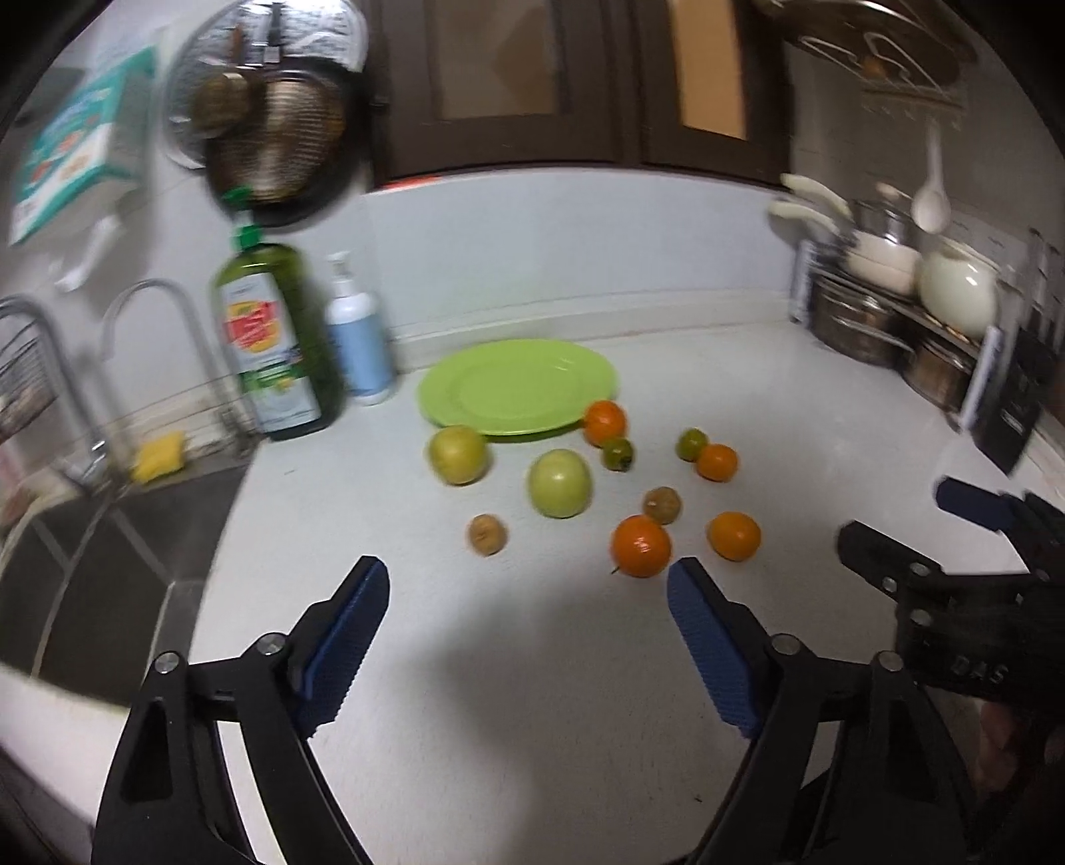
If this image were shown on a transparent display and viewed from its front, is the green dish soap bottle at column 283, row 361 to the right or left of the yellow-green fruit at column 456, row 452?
Left
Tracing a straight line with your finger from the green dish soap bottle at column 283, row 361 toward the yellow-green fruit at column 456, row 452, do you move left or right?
Right
